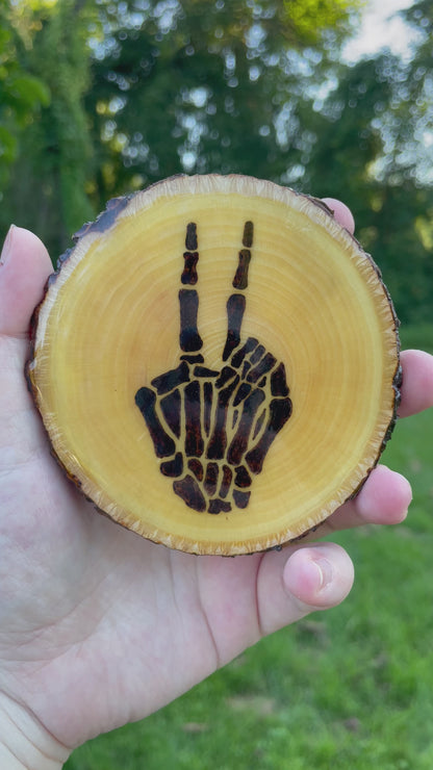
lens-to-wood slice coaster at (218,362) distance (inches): 9.9
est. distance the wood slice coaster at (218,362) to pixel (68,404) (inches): 1.6
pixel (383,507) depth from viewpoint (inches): 10.4
